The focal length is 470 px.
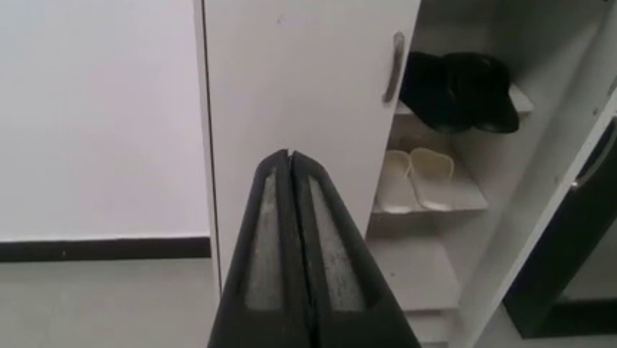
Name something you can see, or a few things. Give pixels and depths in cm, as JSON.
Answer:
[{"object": "white slippers", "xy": [419, 181], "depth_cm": 80.2}, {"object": "black slippers", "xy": [456, 88], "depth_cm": 68.0}]

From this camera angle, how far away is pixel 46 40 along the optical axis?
0.69 m

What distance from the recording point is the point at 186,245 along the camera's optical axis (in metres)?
1.00

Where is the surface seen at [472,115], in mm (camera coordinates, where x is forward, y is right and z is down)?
(625, 204, -73)

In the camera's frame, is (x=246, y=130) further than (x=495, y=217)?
No

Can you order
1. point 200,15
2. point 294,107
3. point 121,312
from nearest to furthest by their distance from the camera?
1. point 200,15
2. point 294,107
3. point 121,312

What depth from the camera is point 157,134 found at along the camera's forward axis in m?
0.82

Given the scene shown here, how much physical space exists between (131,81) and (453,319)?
2.375 feet

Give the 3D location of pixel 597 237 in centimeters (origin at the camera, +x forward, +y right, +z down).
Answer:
(74.9, 42.6, 9.6)

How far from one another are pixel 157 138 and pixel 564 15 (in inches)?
24.80

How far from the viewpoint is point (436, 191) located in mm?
785

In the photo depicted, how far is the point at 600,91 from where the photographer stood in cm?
57.1

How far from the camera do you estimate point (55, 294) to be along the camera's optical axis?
914mm

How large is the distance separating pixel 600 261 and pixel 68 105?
3.066 feet

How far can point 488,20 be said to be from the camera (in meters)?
0.78

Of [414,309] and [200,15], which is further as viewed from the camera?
[414,309]

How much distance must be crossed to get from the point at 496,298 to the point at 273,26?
0.56 metres

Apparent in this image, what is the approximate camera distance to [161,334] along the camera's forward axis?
882 millimetres
